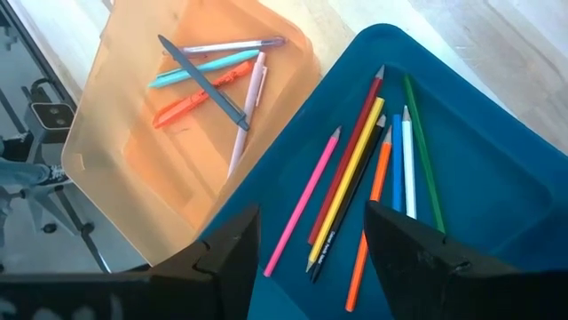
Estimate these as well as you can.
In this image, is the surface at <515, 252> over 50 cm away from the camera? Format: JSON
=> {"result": false}
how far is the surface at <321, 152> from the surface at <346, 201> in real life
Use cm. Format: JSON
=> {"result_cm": 4.9}
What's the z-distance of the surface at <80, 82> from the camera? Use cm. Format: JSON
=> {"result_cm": 38.3}
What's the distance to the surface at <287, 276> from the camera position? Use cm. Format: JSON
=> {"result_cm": 29.6}
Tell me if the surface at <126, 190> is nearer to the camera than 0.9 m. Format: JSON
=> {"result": true}
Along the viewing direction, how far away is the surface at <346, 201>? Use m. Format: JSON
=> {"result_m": 0.257}
